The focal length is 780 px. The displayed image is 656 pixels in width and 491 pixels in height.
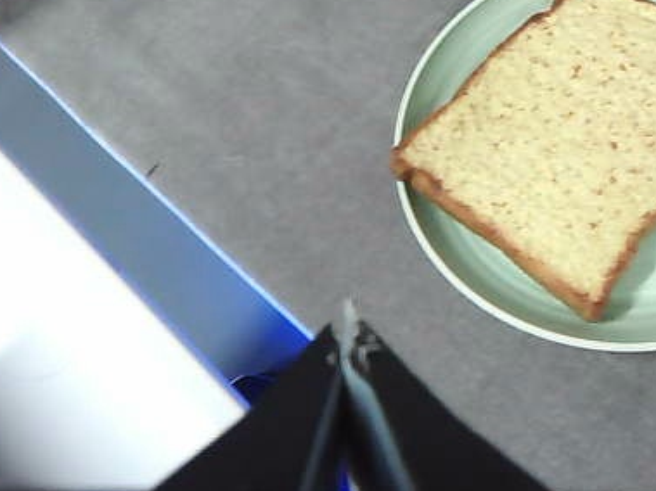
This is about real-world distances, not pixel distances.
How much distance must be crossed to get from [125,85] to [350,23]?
14.2cm

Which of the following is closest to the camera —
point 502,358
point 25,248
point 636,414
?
point 636,414

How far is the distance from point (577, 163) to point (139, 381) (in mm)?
237

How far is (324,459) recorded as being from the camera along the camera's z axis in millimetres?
103

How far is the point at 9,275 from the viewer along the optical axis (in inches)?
17.45

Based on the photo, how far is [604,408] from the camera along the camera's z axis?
1.100 feet

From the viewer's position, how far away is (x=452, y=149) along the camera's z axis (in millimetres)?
356

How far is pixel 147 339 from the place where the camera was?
0.407 metres

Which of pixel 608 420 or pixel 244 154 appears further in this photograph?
pixel 244 154

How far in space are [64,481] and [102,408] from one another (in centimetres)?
3.7

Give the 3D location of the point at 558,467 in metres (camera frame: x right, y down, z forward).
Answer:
(0.097, 0.093, 0.334)

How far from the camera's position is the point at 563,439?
336 millimetres

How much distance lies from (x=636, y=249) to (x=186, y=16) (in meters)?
0.293

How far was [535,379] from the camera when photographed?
0.347 meters

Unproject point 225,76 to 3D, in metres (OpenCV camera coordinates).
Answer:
(-0.059, -0.098, 0.447)

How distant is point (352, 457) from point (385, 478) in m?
0.022

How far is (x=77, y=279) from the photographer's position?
431 millimetres

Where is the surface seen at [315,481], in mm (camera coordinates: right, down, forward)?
(-1, 28, 96)

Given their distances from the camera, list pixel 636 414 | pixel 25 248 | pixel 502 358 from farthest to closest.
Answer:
pixel 25 248 → pixel 502 358 → pixel 636 414

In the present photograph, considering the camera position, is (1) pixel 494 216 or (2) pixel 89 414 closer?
(1) pixel 494 216

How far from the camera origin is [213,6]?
0.467 m

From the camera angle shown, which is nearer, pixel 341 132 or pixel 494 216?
pixel 494 216
